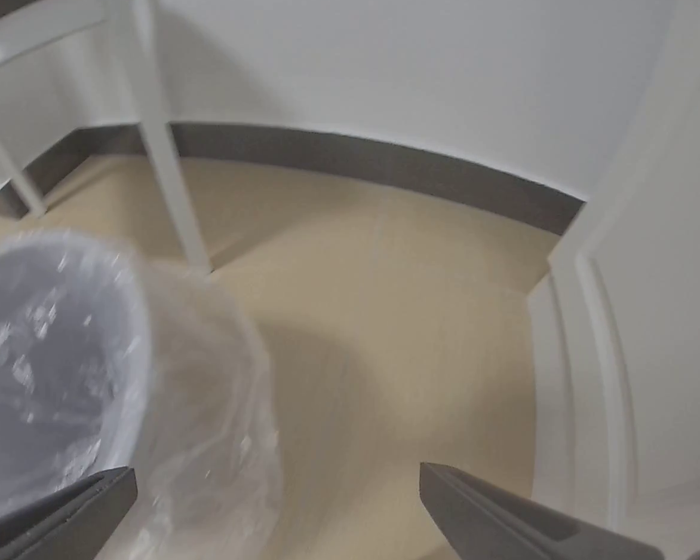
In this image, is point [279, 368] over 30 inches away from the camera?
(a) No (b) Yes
a
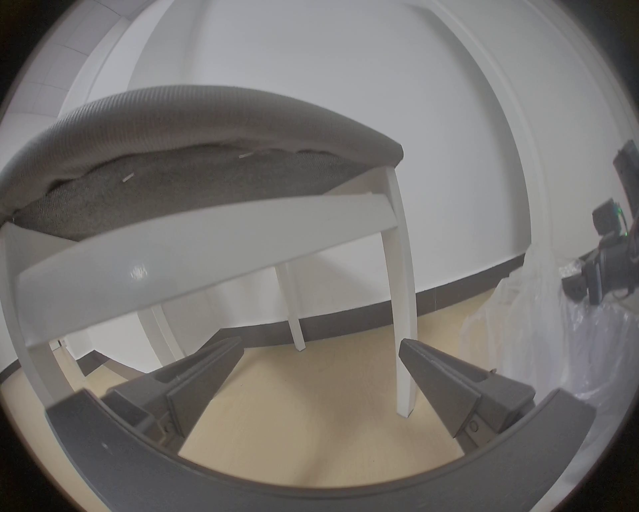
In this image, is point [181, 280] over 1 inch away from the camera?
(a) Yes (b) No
a
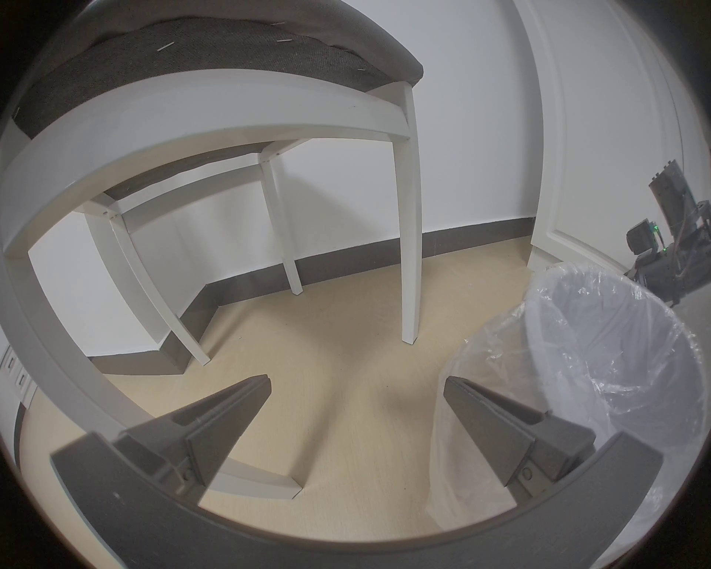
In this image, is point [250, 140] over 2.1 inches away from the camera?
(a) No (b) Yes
b
